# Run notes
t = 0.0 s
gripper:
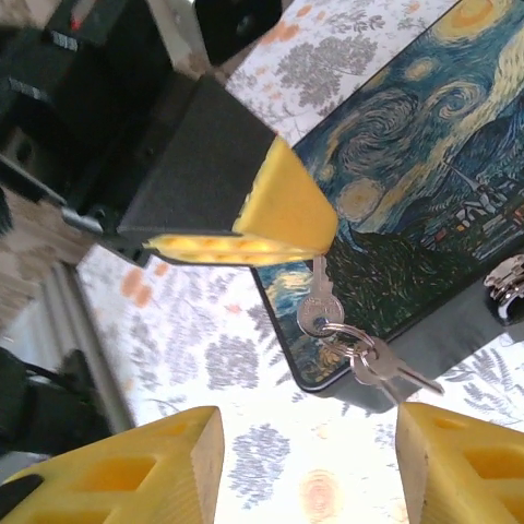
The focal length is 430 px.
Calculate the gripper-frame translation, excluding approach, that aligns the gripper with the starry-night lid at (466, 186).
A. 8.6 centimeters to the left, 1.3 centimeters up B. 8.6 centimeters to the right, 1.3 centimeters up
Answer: B
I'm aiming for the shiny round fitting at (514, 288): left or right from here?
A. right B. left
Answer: A
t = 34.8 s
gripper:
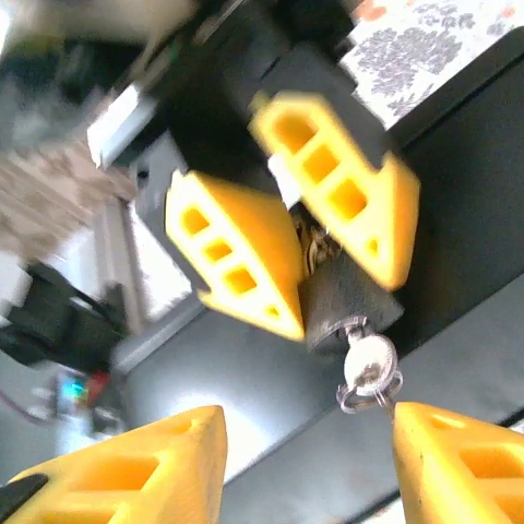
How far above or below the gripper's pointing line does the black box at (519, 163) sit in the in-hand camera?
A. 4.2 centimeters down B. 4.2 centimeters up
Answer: B
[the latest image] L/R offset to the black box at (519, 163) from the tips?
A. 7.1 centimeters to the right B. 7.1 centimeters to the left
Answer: A
